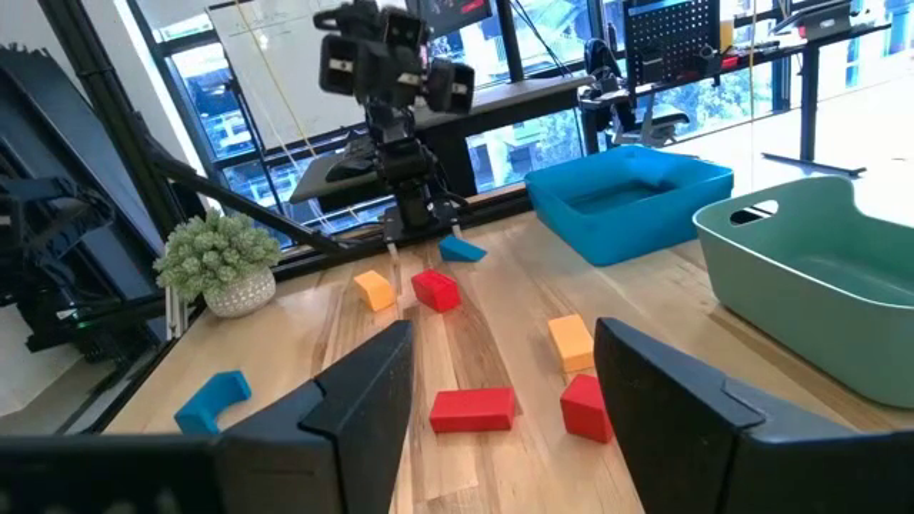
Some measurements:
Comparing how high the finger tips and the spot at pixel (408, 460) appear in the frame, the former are higher.
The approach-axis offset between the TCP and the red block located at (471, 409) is 0.184 m.
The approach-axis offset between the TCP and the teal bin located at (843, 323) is 0.138 m.
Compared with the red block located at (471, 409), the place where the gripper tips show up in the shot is higher.
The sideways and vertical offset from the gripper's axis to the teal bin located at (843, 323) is 0.205 m right and 0.071 m down.
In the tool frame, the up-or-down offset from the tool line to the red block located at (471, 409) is 0.167 m down.
